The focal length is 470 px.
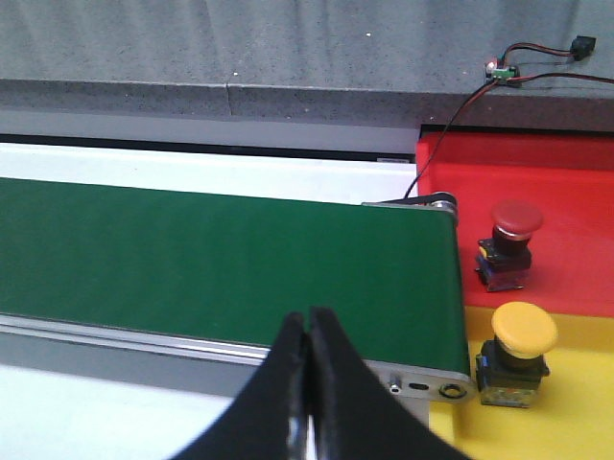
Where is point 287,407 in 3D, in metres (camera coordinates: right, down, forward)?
(-0.003, 0.029, 0.073)

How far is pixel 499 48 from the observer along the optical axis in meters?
0.580

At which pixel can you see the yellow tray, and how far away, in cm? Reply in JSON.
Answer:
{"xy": [576, 403], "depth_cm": 33.1}

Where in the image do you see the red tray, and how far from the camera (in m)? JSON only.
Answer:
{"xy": [566, 201], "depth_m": 0.495}

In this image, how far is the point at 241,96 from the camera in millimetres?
536

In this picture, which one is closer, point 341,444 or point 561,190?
point 341,444

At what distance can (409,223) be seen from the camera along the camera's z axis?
0.380 metres

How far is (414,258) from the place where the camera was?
0.352 m

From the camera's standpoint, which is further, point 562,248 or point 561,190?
point 561,190

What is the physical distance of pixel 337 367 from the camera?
8.5 cm

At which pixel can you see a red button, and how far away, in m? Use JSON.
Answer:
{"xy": [510, 242], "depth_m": 0.375}

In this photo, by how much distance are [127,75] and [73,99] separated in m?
0.075

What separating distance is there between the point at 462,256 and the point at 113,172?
16.39 inches

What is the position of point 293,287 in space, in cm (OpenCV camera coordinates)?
(-0.8, 4.9, 33.6)

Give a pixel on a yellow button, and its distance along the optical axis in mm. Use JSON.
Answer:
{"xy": [518, 350], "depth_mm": 284}

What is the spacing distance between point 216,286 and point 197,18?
0.526m

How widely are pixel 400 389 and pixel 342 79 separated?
0.358 m

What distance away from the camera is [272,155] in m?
0.603

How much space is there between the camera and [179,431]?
33.2 cm

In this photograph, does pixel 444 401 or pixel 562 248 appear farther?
pixel 562 248

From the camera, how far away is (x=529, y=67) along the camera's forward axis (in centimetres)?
52.5
